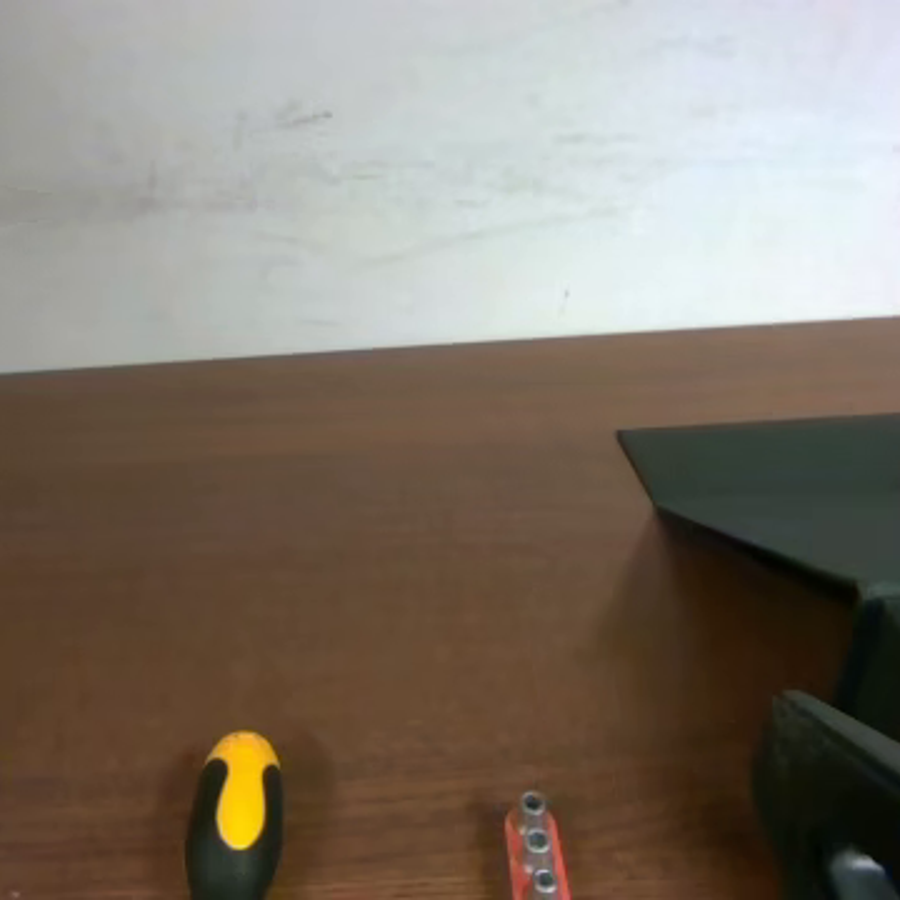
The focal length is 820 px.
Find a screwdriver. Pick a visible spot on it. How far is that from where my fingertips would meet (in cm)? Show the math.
Where the fingertips would meet: at (366, 740), depth ≈ 9.5 cm
Screwdriver: at (236, 821), depth ≈ 24.5 cm
Forward = object depth - fingertip depth = 24.5 - 9.5 = 15.0 cm
Right of the fingertips ≈ -4.1 cm
Down from the fingertips ≈ 7.8 cm
Straight-line distance = √(forward² + right² + down²) = √(15.0² + (-4.1)² + 7.8²) = 17.4 cm
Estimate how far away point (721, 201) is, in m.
0.58
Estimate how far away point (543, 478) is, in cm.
45.6
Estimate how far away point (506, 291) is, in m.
0.60
